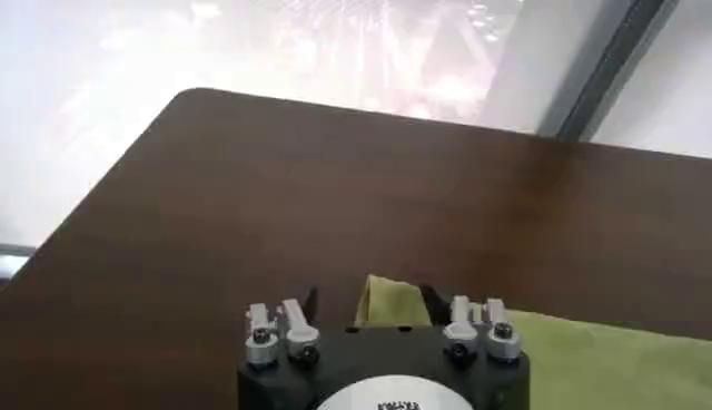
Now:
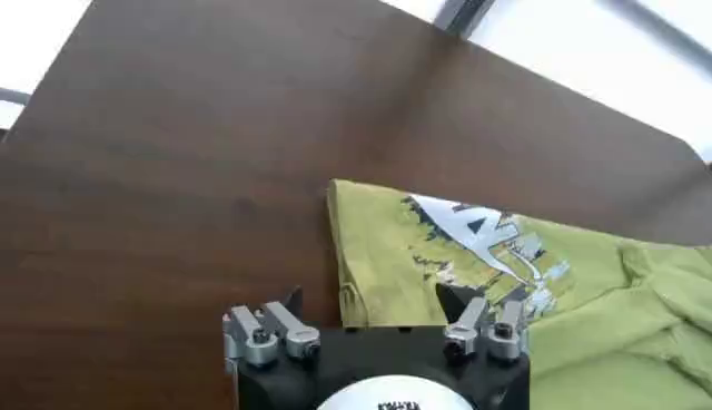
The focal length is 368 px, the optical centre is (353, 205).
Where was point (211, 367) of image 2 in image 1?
out of view
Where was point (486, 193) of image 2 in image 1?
out of view
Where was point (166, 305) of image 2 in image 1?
out of view
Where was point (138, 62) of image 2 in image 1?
[57, 352]
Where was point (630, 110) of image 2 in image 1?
out of view
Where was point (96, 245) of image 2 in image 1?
out of view
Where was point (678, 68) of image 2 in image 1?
out of view
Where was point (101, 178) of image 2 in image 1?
out of view
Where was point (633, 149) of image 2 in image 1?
out of view
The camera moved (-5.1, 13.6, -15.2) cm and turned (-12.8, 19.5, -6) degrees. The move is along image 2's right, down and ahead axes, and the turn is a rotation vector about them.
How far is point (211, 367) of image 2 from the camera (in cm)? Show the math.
Same point in image 1: out of view, so can't triangulate
Depth ≈ 19.8 cm
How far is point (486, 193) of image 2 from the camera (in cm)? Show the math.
Same point in image 1: out of view, so can't triangulate
Depth ≈ 39.1 cm
